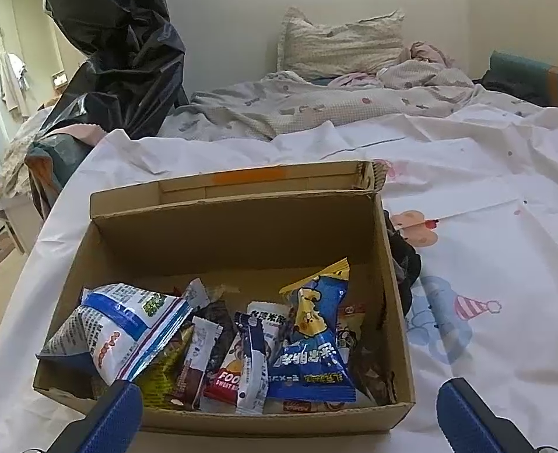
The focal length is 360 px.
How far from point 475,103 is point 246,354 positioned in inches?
40.13

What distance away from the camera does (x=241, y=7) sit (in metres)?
1.454

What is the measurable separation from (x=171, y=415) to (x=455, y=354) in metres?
0.250

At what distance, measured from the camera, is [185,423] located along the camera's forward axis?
0.215 m

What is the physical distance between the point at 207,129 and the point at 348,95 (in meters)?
0.410

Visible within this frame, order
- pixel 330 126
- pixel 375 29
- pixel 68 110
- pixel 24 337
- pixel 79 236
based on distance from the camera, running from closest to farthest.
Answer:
1. pixel 24 337
2. pixel 79 236
3. pixel 68 110
4. pixel 330 126
5. pixel 375 29

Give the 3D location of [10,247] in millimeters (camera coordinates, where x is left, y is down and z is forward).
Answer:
(1810, 62, 1925)

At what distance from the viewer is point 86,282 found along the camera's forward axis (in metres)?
0.306

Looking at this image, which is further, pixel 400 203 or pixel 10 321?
pixel 400 203

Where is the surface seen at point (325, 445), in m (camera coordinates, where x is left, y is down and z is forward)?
(-0.036, 0.167, 0.237)

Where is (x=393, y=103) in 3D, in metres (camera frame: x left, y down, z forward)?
(-0.309, -0.349, 0.919)

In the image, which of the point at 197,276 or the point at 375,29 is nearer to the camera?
the point at 197,276

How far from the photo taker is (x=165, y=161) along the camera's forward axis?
0.744 meters

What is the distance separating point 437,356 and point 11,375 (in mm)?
499

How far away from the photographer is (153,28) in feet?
3.032

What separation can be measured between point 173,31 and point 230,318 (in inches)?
36.77

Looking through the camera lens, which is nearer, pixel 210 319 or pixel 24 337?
pixel 210 319

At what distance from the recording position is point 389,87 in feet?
3.683

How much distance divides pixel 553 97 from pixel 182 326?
4.481 feet

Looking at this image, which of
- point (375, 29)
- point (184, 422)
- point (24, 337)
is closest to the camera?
point (184, 422)

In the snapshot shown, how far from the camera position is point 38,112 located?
0.875 m

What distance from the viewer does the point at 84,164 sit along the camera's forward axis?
1.982 ft

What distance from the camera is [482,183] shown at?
0.524 m
